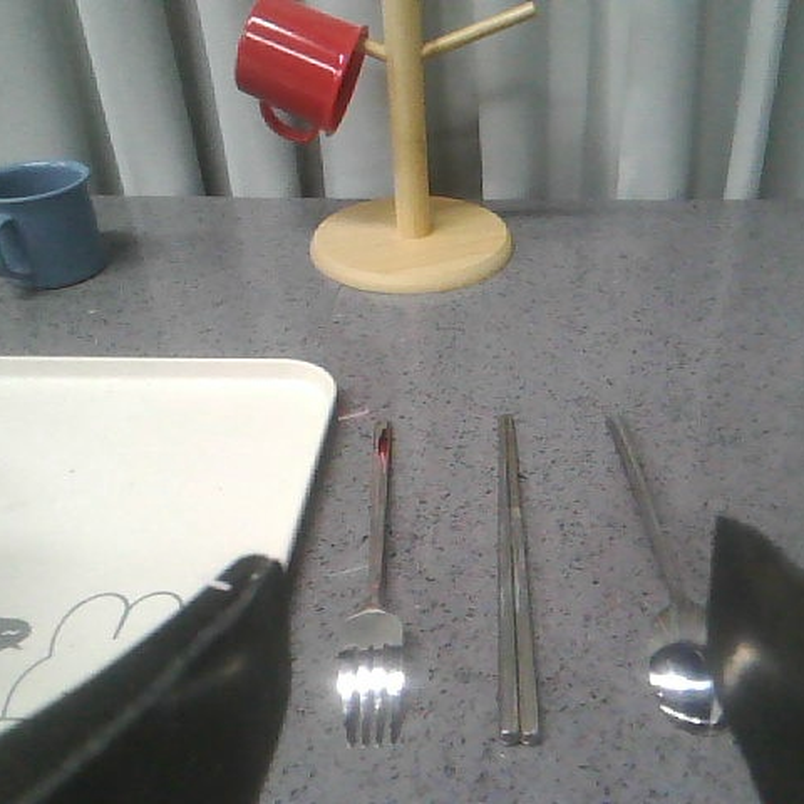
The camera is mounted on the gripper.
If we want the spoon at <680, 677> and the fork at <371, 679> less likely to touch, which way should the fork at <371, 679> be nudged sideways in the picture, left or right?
Left.
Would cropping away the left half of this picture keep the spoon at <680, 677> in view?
Yes.
